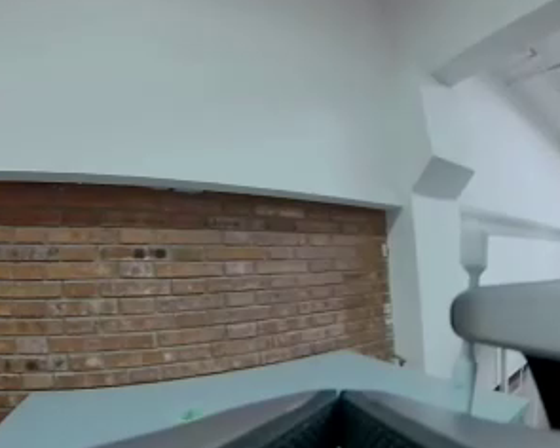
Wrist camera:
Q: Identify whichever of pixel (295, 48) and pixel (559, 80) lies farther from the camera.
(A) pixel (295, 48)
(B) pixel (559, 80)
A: (B) pixel (559, 80)
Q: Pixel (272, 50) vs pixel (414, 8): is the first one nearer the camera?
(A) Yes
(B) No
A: (A) Yes
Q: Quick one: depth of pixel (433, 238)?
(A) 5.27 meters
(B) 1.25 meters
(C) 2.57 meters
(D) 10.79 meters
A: (B) 1.25 meters
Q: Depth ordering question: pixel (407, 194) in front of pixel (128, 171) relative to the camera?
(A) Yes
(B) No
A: (B) No
